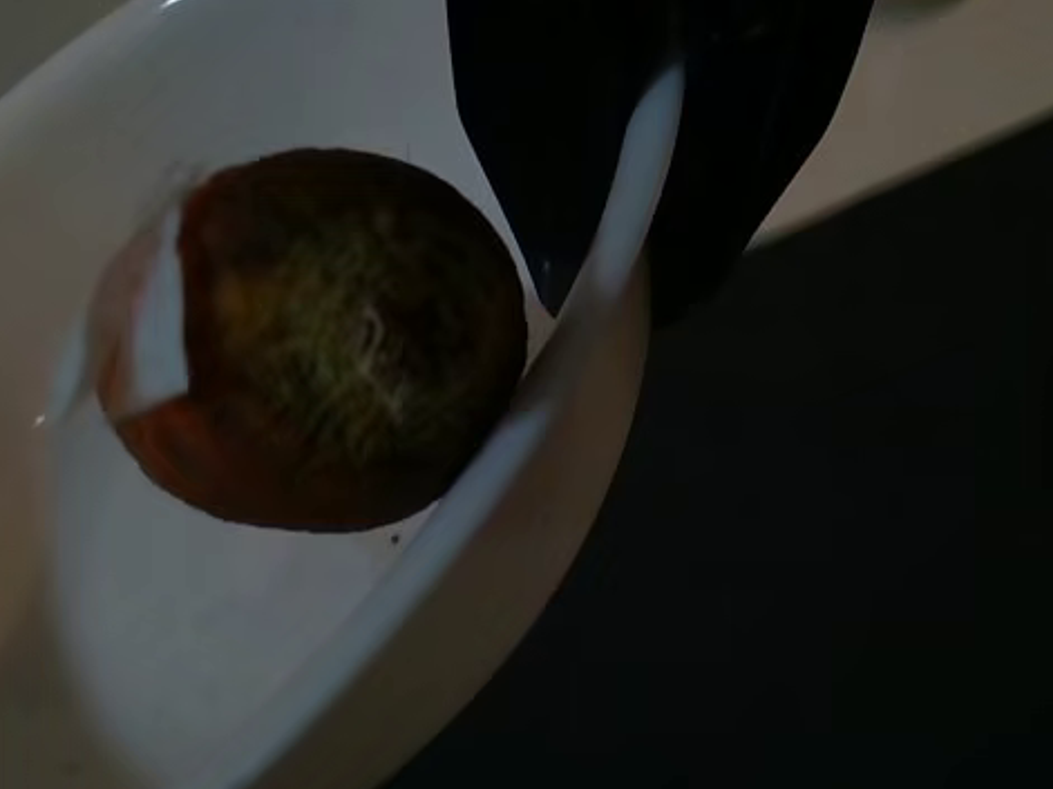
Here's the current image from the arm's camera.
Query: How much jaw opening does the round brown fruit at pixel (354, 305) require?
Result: 0.027 m.
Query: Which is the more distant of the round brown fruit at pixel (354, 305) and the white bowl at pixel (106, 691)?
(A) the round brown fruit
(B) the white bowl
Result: B
